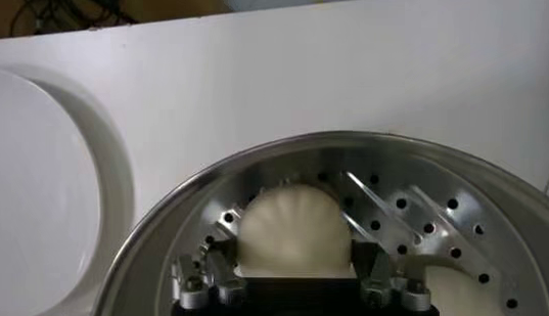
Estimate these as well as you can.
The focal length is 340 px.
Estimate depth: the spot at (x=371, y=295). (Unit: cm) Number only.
14.7
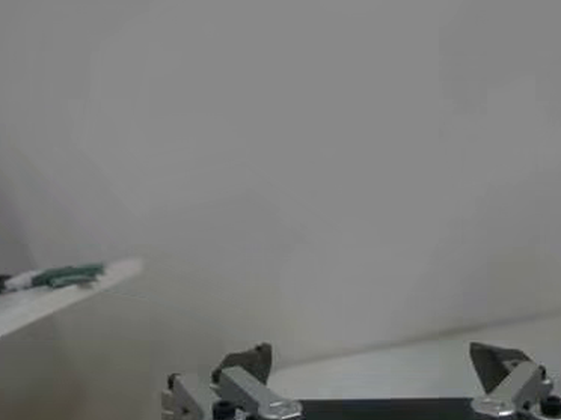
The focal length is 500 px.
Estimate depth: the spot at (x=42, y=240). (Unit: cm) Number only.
77.3
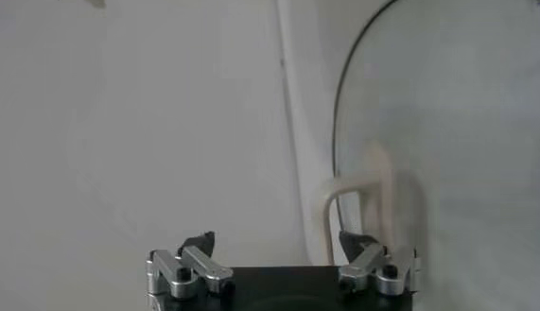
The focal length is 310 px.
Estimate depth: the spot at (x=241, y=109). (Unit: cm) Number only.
51.9
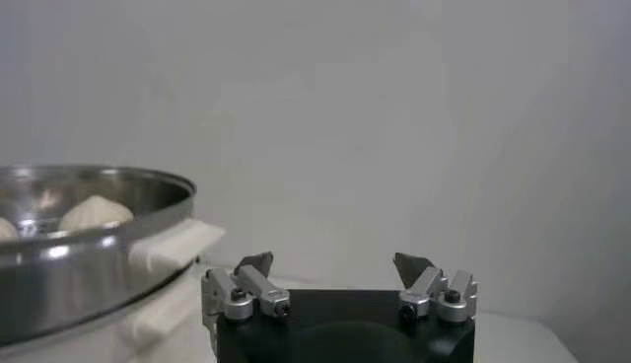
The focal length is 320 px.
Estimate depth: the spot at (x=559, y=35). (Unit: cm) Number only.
45.6
